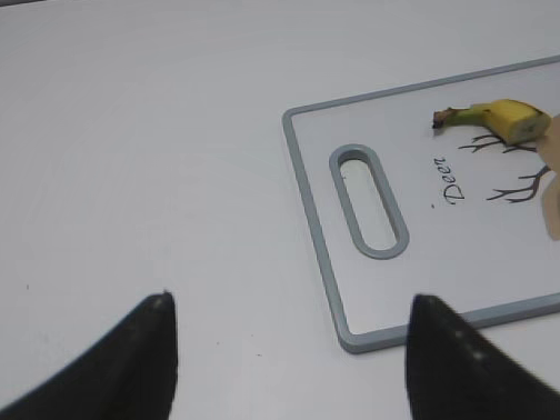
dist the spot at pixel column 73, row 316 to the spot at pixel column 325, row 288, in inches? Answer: They're about 7.0in apart.
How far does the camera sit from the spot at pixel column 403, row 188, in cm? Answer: Maybe 42.3cm.
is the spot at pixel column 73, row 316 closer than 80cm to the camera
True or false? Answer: True.
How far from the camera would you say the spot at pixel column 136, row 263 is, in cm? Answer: It's roughly 41.2cm from the lens.
